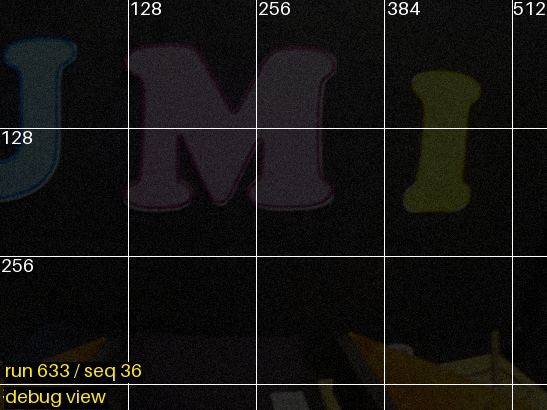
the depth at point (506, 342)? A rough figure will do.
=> 0.95 meters.
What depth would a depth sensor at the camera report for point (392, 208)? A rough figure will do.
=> 0.81 meters.
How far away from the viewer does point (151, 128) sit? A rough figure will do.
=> 0.70 meters.
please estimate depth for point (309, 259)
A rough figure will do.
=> 0.79 meters.
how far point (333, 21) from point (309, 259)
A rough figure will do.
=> 0.48 meters.
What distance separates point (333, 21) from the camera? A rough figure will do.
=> 0.73 meters.
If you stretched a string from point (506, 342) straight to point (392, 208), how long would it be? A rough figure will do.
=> 0.54 meters.
